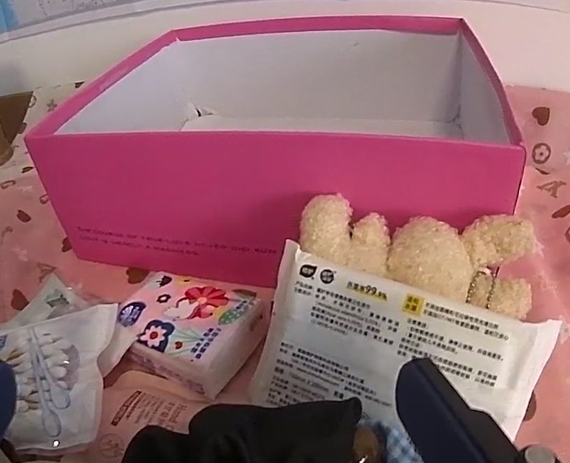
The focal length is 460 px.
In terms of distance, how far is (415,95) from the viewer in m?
0.413

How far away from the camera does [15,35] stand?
527 millimetres

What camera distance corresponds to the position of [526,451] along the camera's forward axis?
0.240 ft

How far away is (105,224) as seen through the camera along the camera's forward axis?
0.926 feet

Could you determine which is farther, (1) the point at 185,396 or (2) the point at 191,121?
(2) the point at 191,121

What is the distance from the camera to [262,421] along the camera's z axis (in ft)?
0.497

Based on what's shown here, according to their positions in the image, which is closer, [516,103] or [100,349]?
[100,349]

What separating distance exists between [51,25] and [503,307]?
0.598 m

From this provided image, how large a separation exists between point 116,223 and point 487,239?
0.219 meters

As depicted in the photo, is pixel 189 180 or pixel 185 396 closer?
pixel 185 396

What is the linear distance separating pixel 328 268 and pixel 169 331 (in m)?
0.087

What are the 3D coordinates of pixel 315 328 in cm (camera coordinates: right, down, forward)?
(1.3, 4.1, 19.0)

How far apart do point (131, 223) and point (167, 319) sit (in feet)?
0.261

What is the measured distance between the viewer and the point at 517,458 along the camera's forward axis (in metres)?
0.072

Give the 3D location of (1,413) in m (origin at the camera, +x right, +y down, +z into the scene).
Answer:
(-0.066, 0.044, 0.086)

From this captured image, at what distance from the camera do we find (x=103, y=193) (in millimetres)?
264

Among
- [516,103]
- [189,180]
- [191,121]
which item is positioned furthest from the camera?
[191,121]

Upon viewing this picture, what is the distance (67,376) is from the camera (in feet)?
0.634

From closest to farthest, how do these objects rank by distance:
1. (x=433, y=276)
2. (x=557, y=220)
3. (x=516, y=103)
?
(x=433, y=276), (x=557, y=220), (x=516, y=103)

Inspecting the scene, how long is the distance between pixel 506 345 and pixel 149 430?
14.0 centimetres

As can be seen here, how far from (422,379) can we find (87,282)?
25.8 cm

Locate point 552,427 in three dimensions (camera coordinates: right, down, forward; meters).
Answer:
(0.135, 0.092, 0.179)

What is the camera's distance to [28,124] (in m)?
0.529
